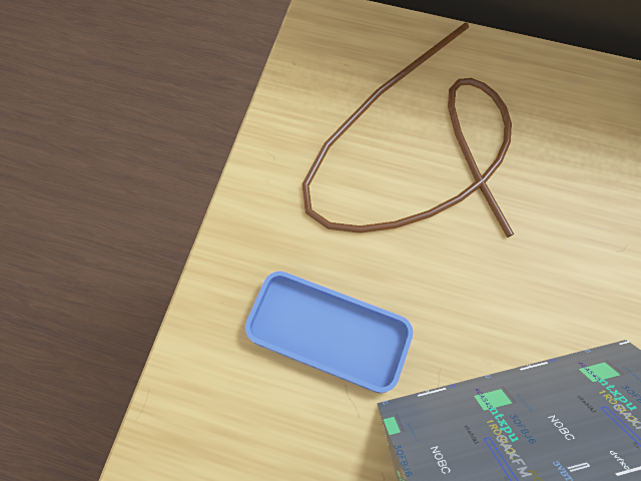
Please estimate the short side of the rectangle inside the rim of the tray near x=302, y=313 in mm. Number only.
39

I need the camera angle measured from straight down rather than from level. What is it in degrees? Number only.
19

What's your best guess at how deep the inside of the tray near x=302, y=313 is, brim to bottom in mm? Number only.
8

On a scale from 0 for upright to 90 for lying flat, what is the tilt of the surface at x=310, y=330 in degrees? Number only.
90

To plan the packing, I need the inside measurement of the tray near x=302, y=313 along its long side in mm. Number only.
85

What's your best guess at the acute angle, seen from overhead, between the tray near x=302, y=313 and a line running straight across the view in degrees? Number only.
21

